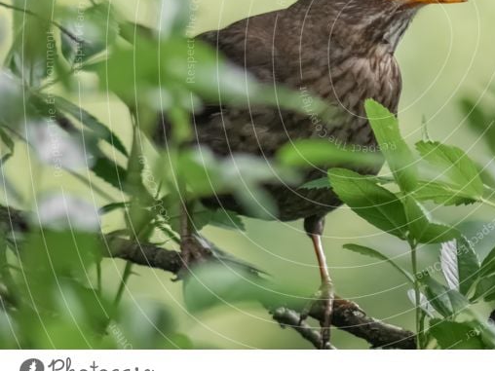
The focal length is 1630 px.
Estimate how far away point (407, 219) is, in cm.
41.7
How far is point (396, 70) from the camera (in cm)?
59.6
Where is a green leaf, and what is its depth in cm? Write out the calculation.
Position in the image: (184, 77)
Endpoints: (104, 65), (299, 96)
Size in the image = sqrt((299 - 104)^2 + (96 - 65)^2) = 197 px
Actual size ≈ 4.9 cm
Depth = focal length * actual size / size in the image = 1630 * 4.9 / 197 = 40.5 cm
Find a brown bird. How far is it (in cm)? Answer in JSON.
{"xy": [325, 71], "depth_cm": 59.2}
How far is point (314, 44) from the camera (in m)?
0.606
